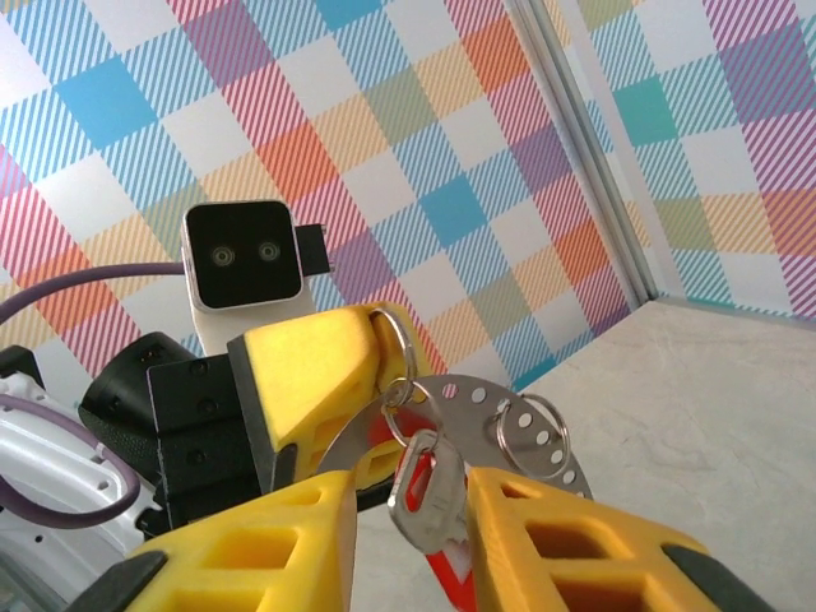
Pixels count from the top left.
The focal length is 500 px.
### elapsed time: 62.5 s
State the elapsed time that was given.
The elapsed time is 62.5 seconds.

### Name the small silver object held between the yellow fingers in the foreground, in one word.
Key

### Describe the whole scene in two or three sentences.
Yellow gripper fingers in the foreground hold a small silver key, which hangs by metal rings from a grey metal disc with holes around its edge. Behind it is another yellow and black gripper with a white, black-faced camera module and a purple cable. The walls are covered in a colourful checked pattern, and the surface below is pale with a marble-like look.

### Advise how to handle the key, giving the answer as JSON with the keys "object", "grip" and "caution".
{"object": "key", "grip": "pinch it firmly by its flat sides", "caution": "move slowly so the attached rings do not snag or twist"}

### Is the gripper more to the left than the perforated metal disc at <510, 415> is? True or false?
true

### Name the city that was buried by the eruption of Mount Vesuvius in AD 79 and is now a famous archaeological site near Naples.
The city was Pompeii.

